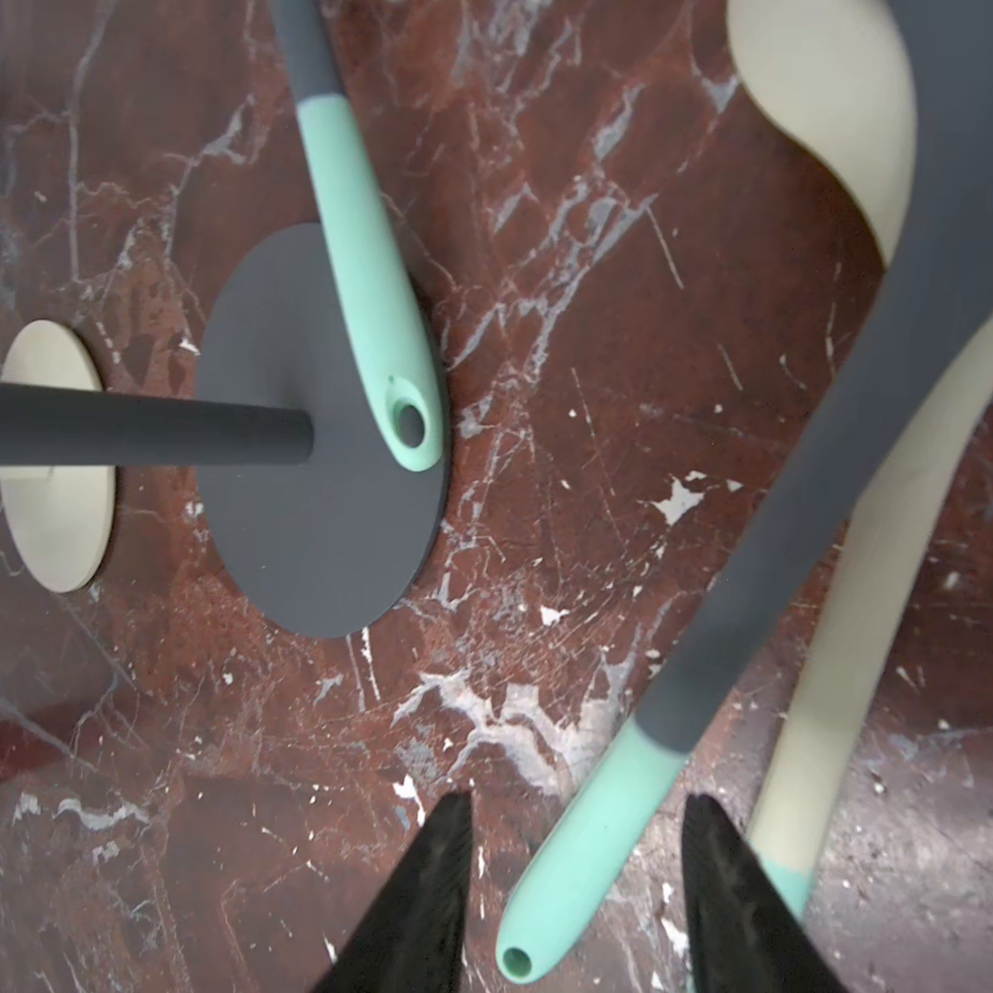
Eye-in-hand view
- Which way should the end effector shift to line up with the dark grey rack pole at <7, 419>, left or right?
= left
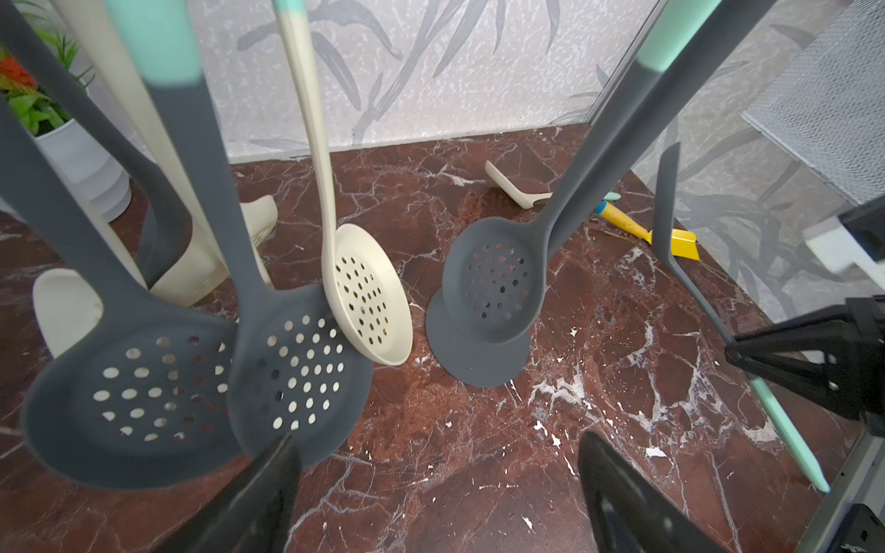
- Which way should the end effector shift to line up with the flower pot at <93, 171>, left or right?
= left
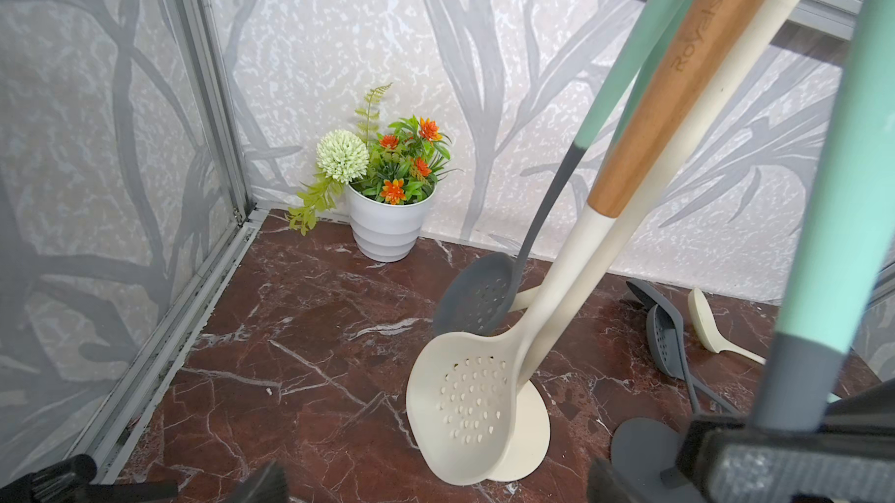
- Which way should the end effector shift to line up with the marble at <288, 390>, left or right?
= left
